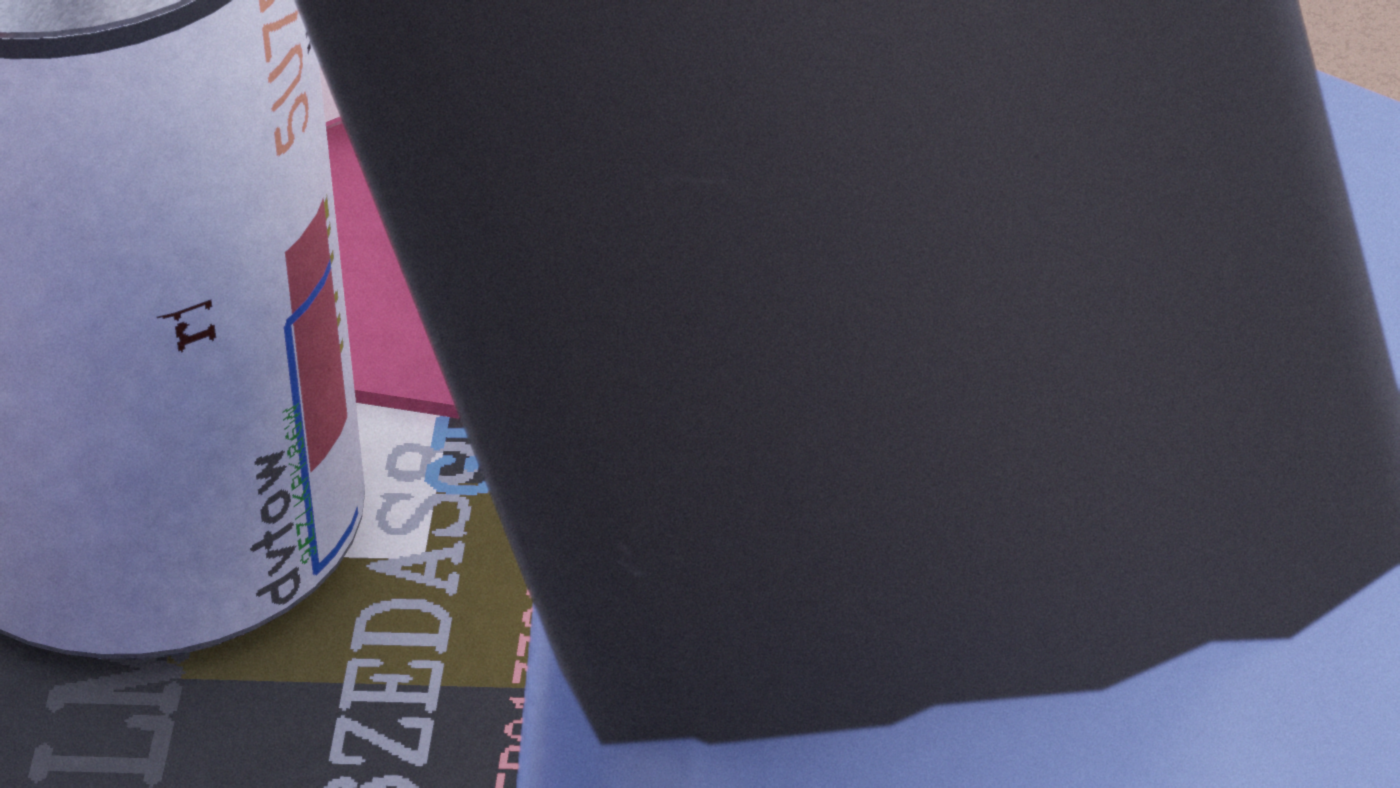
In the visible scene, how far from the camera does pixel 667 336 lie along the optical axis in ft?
1.47

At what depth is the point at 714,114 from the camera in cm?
43.1

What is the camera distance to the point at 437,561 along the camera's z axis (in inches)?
33.64

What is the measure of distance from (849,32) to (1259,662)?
0.08 meters

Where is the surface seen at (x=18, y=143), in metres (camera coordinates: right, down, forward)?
(-0.092, -0.034, 0.774)

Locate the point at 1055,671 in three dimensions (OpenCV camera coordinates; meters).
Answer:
(0.029, 0.023, 0.469)

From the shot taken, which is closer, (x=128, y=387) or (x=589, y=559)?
(x=589, y=559)

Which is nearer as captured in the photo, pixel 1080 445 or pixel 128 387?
pixel 1080 445

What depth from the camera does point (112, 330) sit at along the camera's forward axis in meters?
0.80

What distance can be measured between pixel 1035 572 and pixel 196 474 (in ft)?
1.20

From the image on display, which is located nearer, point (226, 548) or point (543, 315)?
point (543, 315)

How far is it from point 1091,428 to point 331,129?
48.6 centimetres

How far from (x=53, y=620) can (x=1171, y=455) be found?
1.293ft

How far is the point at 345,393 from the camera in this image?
0.84 m

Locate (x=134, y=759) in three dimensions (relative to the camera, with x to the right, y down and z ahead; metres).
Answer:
(-0.081, 0.053, 0.825)

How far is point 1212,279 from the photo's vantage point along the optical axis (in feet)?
1.50

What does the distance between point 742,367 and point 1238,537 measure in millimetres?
49

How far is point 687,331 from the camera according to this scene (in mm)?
446

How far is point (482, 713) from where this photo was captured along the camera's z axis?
82.9 centimetres

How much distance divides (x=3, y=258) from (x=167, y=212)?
2.4cm

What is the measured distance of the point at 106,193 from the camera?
0.78 m
